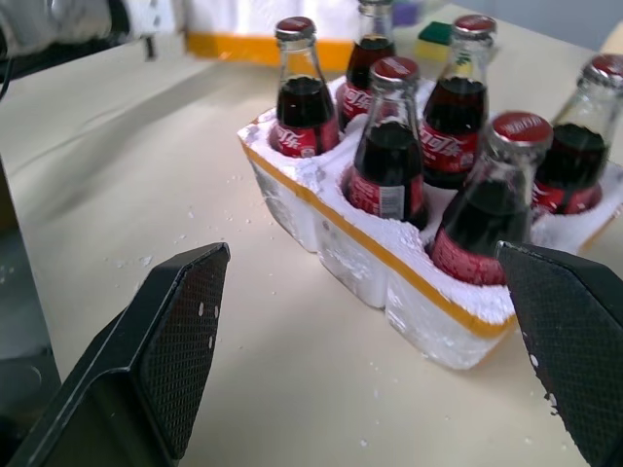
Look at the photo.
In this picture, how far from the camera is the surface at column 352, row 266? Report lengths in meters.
Around 0.284 meters.
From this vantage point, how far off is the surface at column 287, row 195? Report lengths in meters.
About 0.302 meters.
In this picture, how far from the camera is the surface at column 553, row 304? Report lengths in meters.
About 0.077 meters from the camera.
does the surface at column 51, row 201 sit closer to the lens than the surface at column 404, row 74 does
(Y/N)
N
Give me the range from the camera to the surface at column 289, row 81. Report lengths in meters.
It's about 0.275 meters away.
